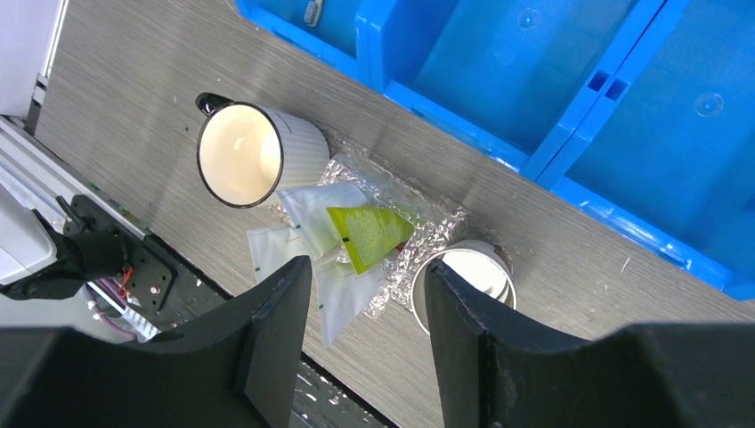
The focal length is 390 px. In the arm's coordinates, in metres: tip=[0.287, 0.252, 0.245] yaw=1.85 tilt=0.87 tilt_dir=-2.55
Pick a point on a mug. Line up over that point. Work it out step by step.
Mug: pixel (263, 153)
Going straight down, the gripper lands at: (434, 232)
Error right in the picture ≈ -0.166 m
Error up in the picture ≈ 0.066 m
Picture right, in the arm's axes = (cos(yaw), sin(yaw)) = (cos(1.85), sin(1.85)) = (-0.276, 0.961)
Picture up, in the arm's axes = (-sin(yaw), cos(yaw)) = (-0.961, -0.276)
Move = error right × picture right + error up × picture up = -0.166 × (-0.276, 0.961) + 0.066 × (-0.961, -0.276) = (-0.018, -0.178) m
New position = tip + move = (0.287, 0.252) + (-0.018, -0.178) = (0.269, 0.074) m
Length of the move = √((-0.018)² + (-0.178)²) = 0.179 m
Lined up before moving (within 0.02 m)? 0.179 ≥ 0.02, so no
